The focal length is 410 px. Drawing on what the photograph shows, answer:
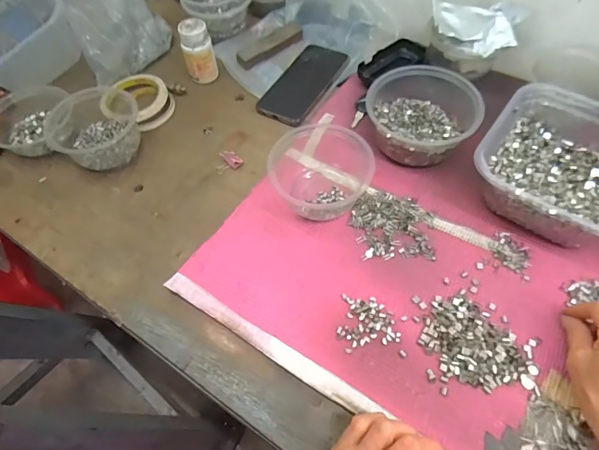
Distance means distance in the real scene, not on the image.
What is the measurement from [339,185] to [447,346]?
0.723ft

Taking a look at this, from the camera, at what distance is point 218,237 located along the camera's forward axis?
0.471 meters

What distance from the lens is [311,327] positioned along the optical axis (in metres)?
0.408

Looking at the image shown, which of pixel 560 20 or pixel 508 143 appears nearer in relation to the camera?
pixel 508 143

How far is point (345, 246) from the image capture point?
460 millimetres

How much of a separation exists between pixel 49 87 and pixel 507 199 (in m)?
0.645

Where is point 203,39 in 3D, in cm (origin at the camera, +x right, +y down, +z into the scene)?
(-13.8, -26.4, 58.2)

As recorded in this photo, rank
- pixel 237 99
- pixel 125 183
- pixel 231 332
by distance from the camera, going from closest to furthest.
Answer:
pixel 231 332 < pixel 125 183 < pixel 237 99

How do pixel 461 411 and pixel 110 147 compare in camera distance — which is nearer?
pixel 461 411

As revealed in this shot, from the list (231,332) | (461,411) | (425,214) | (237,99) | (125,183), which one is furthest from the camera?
(237,99)

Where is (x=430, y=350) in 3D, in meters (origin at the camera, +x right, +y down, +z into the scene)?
(0.127, 0.121, 0.393)

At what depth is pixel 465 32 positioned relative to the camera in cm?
52.8

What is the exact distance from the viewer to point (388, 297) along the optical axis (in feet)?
1.396

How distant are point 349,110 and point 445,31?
0.507 ft

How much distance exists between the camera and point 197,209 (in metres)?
0.508

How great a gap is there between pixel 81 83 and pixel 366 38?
1.453ft

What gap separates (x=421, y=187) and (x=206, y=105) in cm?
33.5

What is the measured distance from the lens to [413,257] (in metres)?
0.448

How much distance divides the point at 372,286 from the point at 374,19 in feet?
1.462

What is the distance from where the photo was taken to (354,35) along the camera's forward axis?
65.2 centimetres

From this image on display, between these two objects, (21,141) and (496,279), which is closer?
(496,279)

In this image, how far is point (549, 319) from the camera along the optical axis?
15.97 inches

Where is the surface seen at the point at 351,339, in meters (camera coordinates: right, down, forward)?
(0.052, 0.113, 0.401)
